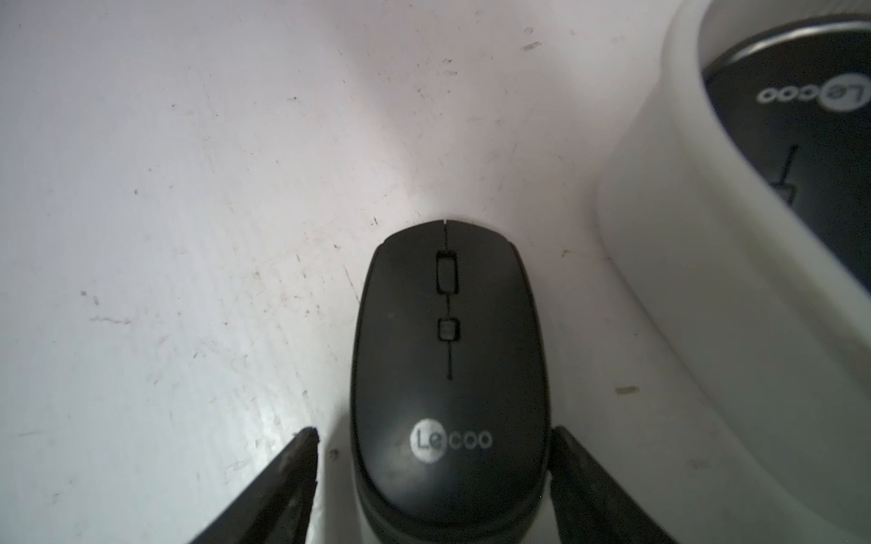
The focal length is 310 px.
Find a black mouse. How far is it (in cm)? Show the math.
Location: (449, 376)
Endpoints: (351, 382), (547, 382)
Apparent size = 547 - 351 = 196 px
Real size ≈ 5.6 cm
Depth = focal length · real size / apparent size = 310 · 5.6 / 196 = 8.9 cm
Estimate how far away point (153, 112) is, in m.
0.148
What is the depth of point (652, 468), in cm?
9.8
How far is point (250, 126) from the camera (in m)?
0.145
